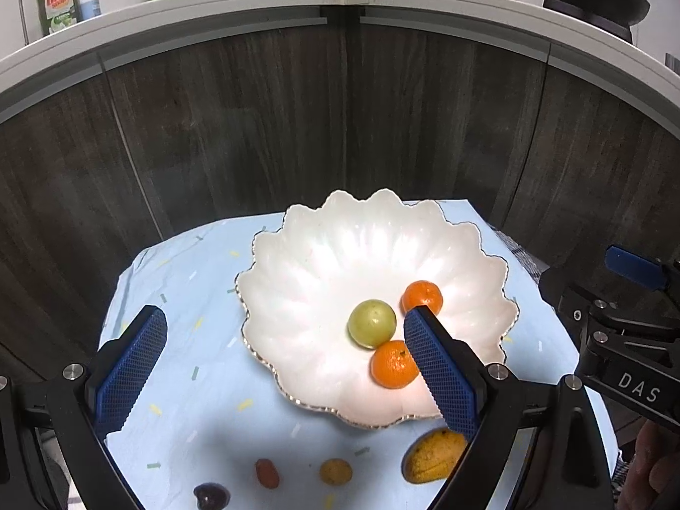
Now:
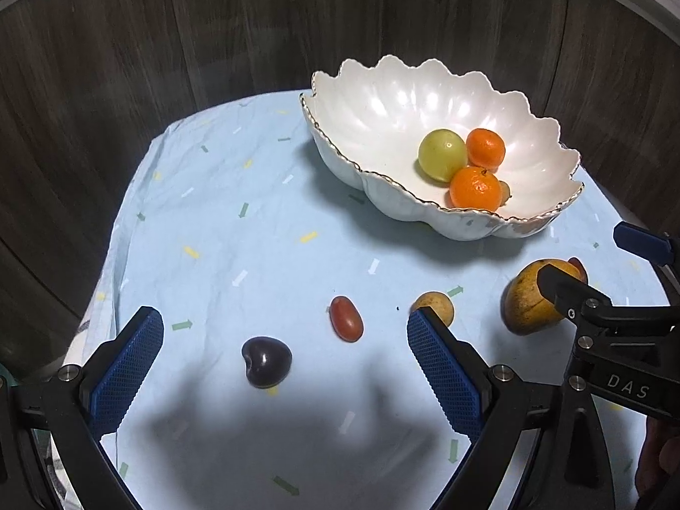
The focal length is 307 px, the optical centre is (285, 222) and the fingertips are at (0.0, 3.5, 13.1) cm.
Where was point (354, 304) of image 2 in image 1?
[273, 465]
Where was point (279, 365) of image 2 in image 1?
[221, 500]
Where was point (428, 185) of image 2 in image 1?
[356, 350]
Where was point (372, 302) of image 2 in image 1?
[292, 460]
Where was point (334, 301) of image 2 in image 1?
[258, 462]
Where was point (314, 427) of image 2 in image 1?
out of view
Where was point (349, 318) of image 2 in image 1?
[269, 474]
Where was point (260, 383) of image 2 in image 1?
out of view
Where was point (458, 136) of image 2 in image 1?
[387, 306]
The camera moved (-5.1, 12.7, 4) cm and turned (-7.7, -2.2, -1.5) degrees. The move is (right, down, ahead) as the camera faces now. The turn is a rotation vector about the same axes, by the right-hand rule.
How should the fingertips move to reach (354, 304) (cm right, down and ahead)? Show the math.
In image 1: (273, 465)
Lens distortion: too large to triangulate
Depth by eye ≈ 19.6 cm
Right of the camera ≈ 4.6 cm
Down from the camera ≈ 5.5 cm
Offset = (right, down, depth) − fingertips = (4.6, 5.5, 19.6) − (0.0, 3.5, 13.1) = (4.6, 2.0, 6.5) cm
Is that point where the fingertips would close? no
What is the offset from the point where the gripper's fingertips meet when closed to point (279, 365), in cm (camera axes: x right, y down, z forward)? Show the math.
In image 1: (221, 500)
Lens distortion: too large to triangulate
Depth by eye ≈ 15.8 cm
Right of the camera ≈ -0.3 cm
Down from the camera ≈ 8.0 cm
Offset = (right, down, depth) − fingertips = (-0.3, 8.0, 15.8) − (0.0, 3.5, 13.1) = (-0.3, 4.5, 2.7) cm
Is that point where the fingertips would close? no
